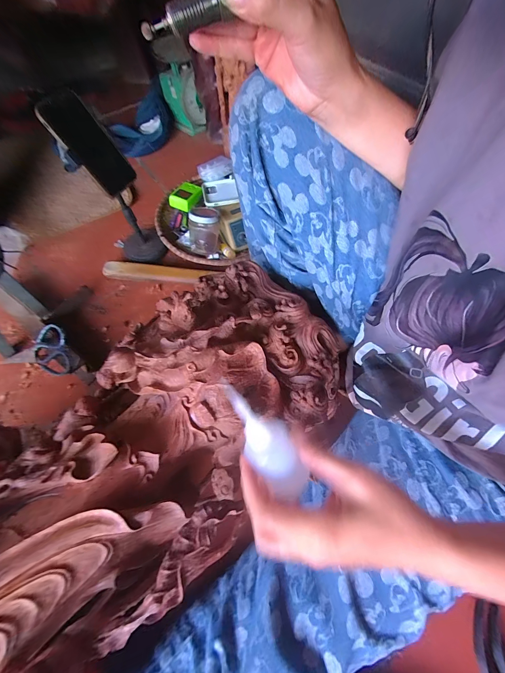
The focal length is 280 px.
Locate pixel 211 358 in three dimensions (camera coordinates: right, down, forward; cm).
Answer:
(-4.6, 2.5, 32.0)

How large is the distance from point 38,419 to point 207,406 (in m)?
0.429

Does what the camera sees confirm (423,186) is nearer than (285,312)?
Yes

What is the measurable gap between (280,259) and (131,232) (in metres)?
0.526

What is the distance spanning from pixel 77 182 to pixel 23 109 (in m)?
0.352

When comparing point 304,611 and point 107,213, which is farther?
point 107,213

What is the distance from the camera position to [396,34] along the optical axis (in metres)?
0.474

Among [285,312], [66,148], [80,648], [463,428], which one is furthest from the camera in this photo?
[66,148]

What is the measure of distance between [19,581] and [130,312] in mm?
492

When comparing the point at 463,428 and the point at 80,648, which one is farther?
the point at 463,428

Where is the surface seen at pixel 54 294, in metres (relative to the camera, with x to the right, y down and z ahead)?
(-0.478, -0.102, 0.687)

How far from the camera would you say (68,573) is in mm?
246

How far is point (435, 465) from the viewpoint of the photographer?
325 millimetres

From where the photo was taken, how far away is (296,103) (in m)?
0.247

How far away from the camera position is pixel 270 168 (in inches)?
11.78

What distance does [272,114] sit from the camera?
0.906 ft

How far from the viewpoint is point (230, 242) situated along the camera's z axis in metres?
0.684

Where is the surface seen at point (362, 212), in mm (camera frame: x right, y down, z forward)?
(122, -138, 315)

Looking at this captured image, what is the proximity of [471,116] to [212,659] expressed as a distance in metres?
0.560

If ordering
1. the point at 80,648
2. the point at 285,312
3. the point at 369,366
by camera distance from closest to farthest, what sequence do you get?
the point at 80,648, the point at 369,366, the point at 285,312

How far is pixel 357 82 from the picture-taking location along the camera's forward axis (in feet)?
0.771

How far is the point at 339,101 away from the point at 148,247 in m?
0.565

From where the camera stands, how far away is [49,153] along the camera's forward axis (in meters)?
0.847
